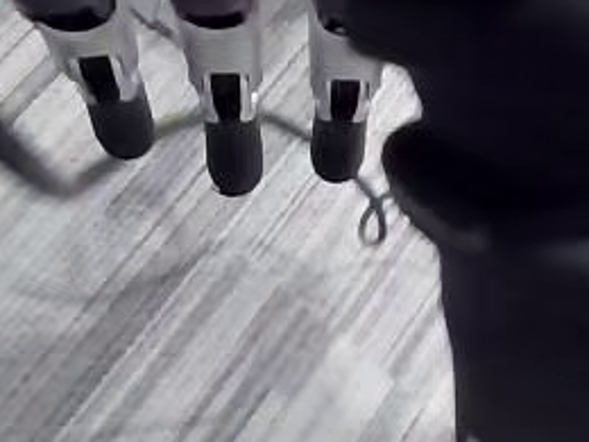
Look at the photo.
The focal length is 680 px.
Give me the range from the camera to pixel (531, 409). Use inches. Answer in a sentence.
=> The depth of pixel (531, 409) is 2.8 inches.
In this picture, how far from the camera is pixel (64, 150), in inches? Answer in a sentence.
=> Measured from the camera, pixel (64, 150) is 23.9 inches away.
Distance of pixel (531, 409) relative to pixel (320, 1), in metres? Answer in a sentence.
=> The estimated distance from pixel (531, 409) to pixel (320, 1) is 0.048 metres.
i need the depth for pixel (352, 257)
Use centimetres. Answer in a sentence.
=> Pixel (352, 257) appears at a camera distance of 66.8 centimetres.
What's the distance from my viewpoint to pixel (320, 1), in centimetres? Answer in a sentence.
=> Pixel (320, 1) sits 7.2 centimetres from the camera.
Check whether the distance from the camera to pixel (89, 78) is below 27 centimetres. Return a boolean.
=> true
